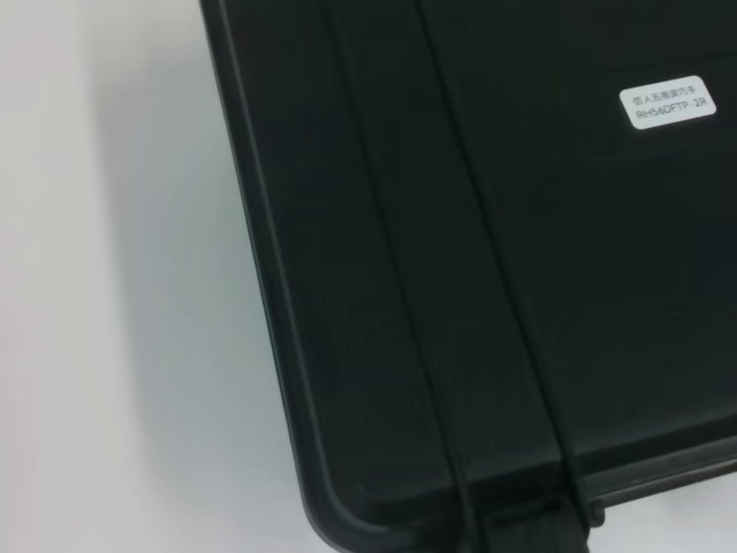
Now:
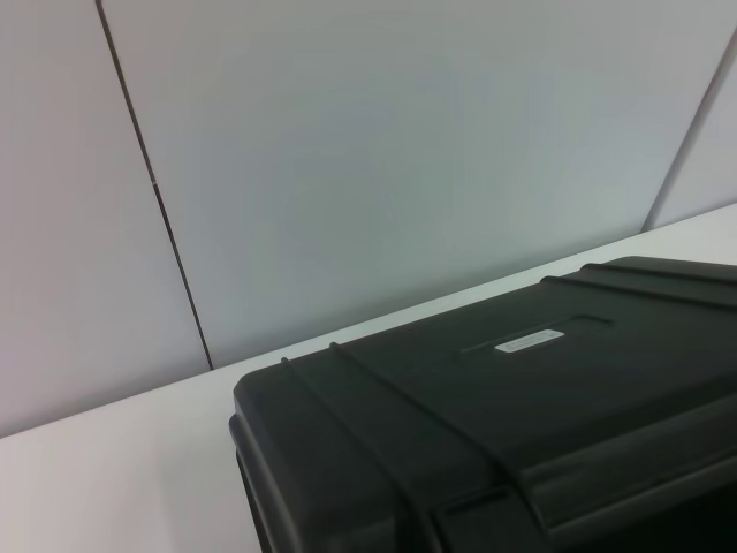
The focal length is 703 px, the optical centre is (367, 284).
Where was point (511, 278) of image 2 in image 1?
out of view
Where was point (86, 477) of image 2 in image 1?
out of view
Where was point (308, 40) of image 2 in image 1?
out of view
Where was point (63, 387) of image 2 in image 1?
out of view
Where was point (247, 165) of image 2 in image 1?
out of view
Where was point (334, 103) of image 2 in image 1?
out of view
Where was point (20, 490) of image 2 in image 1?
out of view
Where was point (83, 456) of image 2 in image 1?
out of view
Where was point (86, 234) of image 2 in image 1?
out of view
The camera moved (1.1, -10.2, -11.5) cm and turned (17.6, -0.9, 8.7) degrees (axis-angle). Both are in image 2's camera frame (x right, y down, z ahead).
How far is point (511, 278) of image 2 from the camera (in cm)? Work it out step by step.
Match in image 1: out of view, so can't triangulate
Estimated depth ≈ 56.8 cm
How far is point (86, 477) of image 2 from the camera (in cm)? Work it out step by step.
Match in image 1: out of view, so can't triangulate
Estimated depth ≈ 44.6 cm
